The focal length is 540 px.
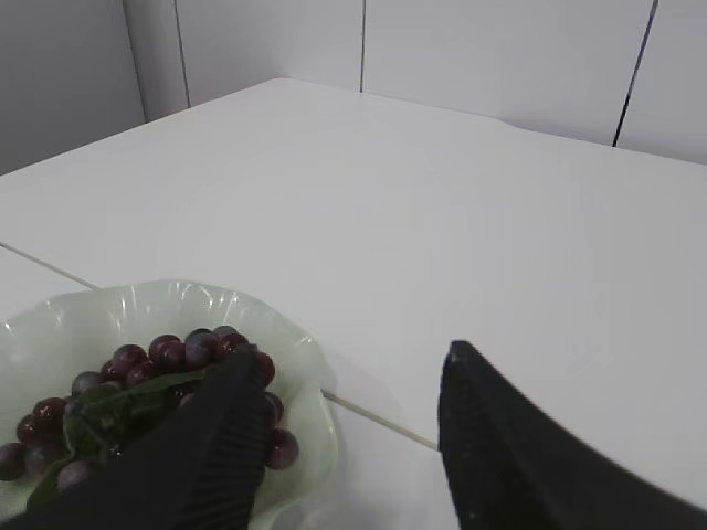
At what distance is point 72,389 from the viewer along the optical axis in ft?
1.027

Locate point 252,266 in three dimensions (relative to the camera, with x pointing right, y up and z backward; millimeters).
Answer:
(-91, -20, -475)

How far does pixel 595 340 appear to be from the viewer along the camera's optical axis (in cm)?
40.1

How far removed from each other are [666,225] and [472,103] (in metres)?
0.362

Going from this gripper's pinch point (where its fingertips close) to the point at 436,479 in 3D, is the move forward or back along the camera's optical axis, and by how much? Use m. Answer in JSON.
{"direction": "forward", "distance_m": 0.182}

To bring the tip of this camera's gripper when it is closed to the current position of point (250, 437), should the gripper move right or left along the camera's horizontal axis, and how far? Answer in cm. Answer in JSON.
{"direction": "left", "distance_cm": 1.9}

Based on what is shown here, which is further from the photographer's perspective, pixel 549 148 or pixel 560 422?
pixel 549 148

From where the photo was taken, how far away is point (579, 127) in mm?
750

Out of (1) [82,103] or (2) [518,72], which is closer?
(2) [518,72]

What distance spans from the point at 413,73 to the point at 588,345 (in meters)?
0.576

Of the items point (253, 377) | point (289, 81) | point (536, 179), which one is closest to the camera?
point (253, 377)

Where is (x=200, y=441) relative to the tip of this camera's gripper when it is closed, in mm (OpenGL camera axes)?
(-22, -4, 41)

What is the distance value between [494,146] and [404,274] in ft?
1.081

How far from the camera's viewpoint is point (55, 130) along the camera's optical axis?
3.665 ft

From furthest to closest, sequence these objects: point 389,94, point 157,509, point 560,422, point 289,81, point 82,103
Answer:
point 82,103
point 289,81
point 389,94
point 560,422
point 157,509

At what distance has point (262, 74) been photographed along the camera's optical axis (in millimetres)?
1034

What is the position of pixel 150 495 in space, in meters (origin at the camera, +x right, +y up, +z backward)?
(-0.025, -0.031, -0.067)

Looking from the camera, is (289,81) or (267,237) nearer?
(267,237)

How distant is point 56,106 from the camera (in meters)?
1.104

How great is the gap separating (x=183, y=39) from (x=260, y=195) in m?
0.686

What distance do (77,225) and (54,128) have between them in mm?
710

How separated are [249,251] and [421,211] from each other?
0.605 ft

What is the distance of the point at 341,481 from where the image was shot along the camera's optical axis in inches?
11.85

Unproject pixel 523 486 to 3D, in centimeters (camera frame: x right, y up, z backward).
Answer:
(2.1, -3.1, -7.0)

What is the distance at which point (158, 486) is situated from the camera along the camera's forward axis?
0.226 feet

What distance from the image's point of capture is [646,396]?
0.356m

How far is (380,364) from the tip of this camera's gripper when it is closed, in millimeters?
263
